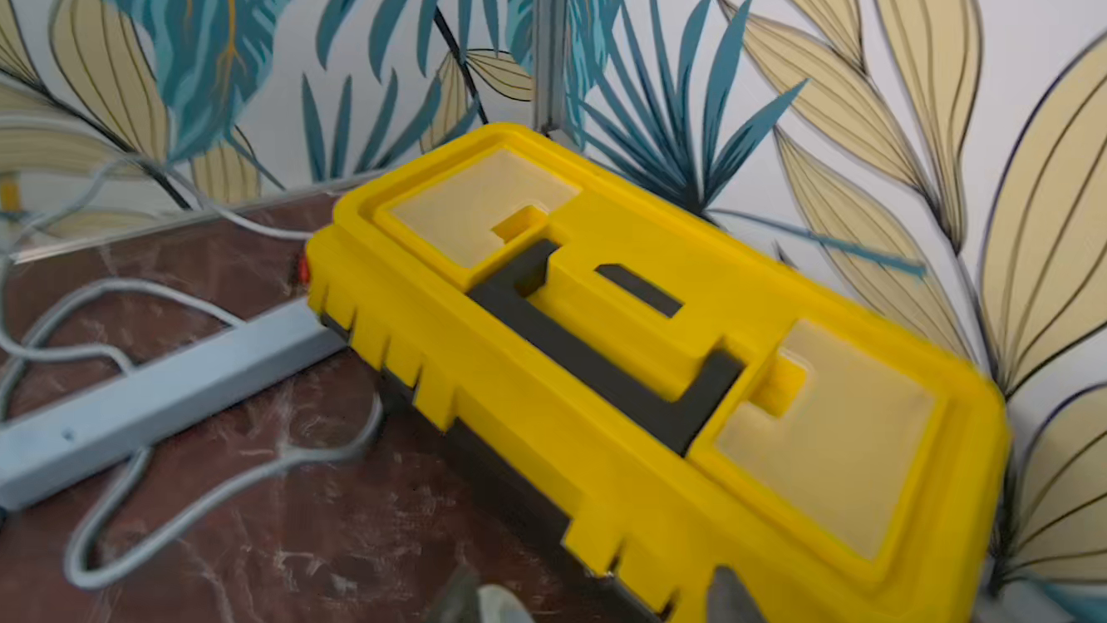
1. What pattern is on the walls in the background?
Large teal and beige leaves on white
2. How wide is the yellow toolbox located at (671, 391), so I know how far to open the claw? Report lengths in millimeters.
172 mm.
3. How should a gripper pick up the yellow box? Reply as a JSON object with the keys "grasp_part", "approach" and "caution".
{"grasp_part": "the dark handle recessed in the middle of the lid", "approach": "come in from above, raise the handle if it folds up, then close the fingers around its long bar", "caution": "check that the lid is latched, lift slowly and keep clear of the cable beside it"}
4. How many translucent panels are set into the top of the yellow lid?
Two
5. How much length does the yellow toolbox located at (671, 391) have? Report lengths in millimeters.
335 mm.
